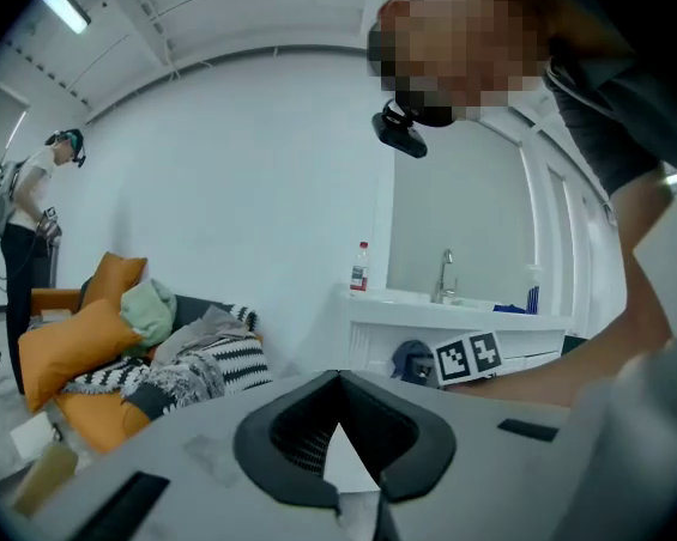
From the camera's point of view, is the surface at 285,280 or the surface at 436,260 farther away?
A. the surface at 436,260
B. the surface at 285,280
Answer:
A. the surface at 436,260
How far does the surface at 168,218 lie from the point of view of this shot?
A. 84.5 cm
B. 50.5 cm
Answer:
A. 84.5 cm
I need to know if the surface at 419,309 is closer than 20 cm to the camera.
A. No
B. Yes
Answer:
A. No
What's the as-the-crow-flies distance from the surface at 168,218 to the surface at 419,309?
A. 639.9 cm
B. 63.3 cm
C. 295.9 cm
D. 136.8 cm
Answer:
D. 136.8 cm
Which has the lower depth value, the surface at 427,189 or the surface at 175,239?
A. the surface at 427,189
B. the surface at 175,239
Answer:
B. the surface at 175,239
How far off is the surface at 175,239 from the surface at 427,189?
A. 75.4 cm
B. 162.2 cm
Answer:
B. 162.2 cm
